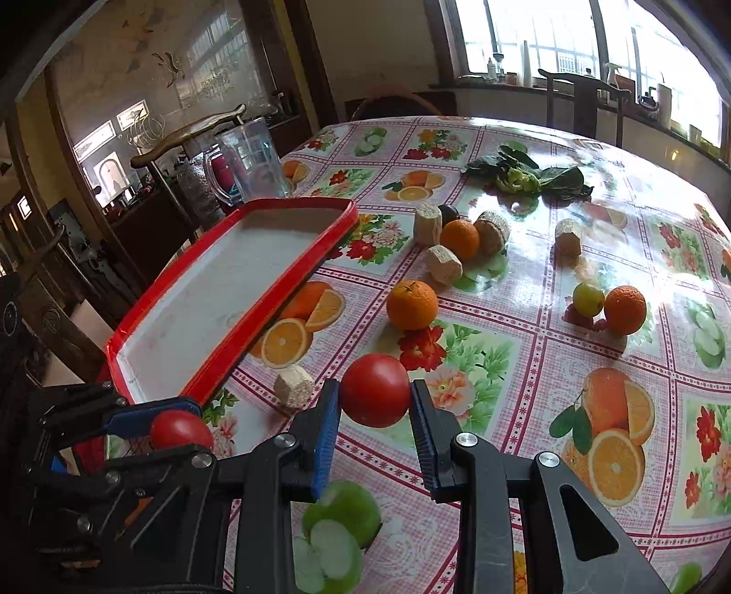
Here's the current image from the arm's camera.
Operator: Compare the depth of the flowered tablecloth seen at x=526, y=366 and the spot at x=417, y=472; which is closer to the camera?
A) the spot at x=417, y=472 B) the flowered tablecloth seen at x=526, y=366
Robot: A
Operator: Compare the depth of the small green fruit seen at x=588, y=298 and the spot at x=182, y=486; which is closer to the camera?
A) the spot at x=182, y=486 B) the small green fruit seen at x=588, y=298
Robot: A
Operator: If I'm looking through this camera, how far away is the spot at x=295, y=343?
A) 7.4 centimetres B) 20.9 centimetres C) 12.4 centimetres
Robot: B
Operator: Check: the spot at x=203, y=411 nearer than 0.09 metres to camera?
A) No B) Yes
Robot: A
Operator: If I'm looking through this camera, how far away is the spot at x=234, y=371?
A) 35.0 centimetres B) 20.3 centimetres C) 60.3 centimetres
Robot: B
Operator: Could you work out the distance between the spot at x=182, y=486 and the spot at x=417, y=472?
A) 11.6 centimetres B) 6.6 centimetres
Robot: A
